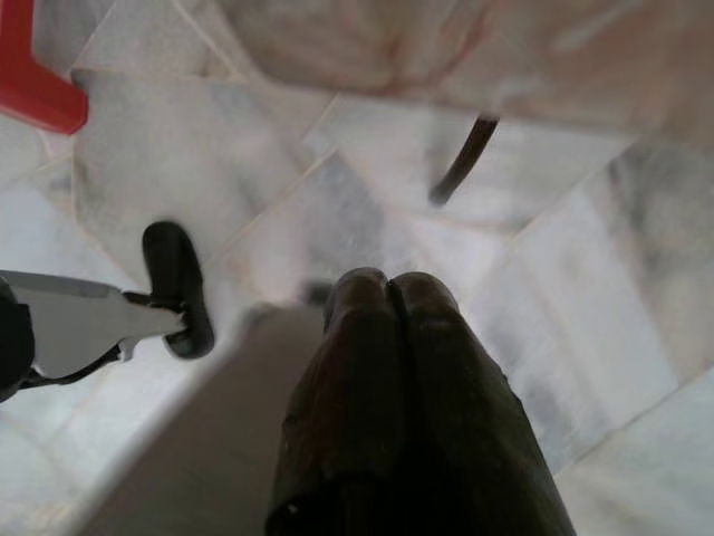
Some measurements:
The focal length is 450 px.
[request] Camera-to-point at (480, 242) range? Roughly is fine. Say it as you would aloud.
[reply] Sixty-two centimetres.
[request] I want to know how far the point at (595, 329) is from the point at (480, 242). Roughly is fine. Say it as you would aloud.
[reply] Twenty centimetres.
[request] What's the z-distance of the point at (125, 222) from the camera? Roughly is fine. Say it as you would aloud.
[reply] Sixty-two centimetres.
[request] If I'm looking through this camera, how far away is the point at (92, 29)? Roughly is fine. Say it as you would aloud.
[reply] Fifty-nine centimetres.
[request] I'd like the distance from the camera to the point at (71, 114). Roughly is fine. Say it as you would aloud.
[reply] Sixty centimetres.
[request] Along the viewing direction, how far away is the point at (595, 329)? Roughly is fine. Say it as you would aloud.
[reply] Sixty-three centimetres.
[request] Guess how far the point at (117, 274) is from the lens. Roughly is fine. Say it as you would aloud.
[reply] Sixty-three centimetres.
